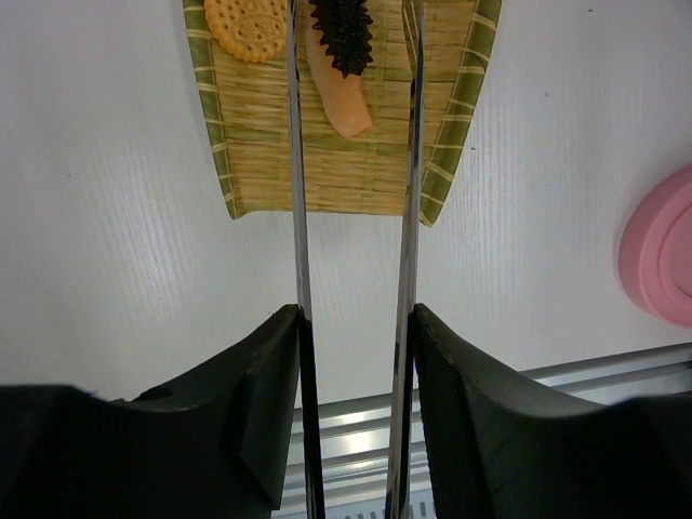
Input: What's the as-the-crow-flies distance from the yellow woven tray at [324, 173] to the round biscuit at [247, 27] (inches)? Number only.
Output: 3.5
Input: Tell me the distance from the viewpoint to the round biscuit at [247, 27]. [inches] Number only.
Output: 8.7
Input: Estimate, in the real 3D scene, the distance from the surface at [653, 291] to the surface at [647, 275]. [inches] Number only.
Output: 0.6
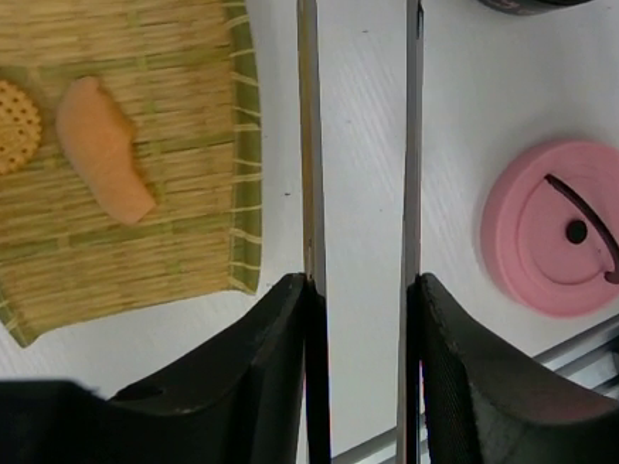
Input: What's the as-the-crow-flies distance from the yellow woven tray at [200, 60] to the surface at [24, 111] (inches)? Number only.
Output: 3.6
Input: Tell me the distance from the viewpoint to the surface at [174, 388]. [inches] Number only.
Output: 3.1
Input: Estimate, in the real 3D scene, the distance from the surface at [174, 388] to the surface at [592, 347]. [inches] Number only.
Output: 15.7
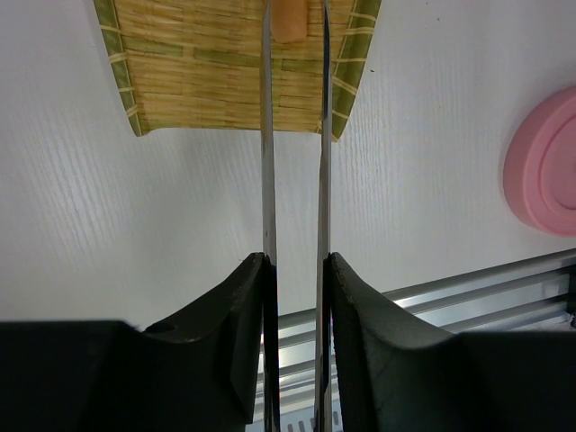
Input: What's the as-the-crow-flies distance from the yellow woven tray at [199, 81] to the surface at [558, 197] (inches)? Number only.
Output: 11.4
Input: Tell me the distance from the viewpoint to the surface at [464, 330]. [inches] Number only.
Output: 12.8
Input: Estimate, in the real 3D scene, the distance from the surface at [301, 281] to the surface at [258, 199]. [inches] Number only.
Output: 3.0
